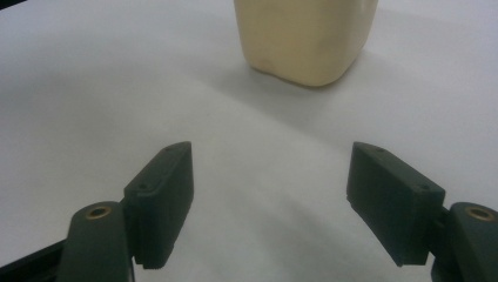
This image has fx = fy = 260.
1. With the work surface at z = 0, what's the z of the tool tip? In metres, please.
0.037
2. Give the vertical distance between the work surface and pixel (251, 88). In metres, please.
0.000
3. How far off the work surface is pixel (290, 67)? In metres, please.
0.020
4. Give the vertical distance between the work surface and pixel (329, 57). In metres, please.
0.032
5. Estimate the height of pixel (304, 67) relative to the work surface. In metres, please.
0.023
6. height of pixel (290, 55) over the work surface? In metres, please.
0.030
